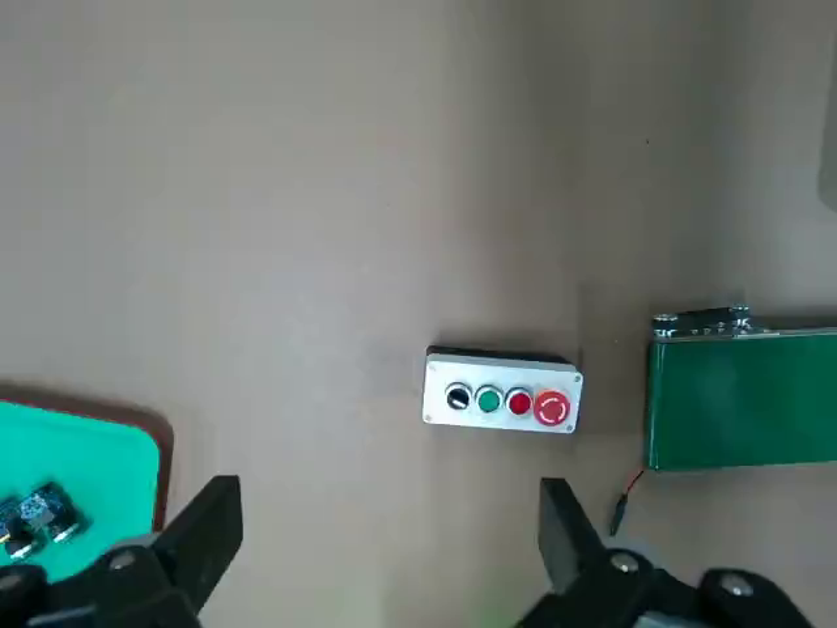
- Please estimate the real-world length of the control box located at (502, 391), taking its longest visible dimension.
A. 17 cm
B. 12 cm
- A
- i wonder if the control box located at (502, 391) is wider than 3 cm
A. Yes
B. No
- A
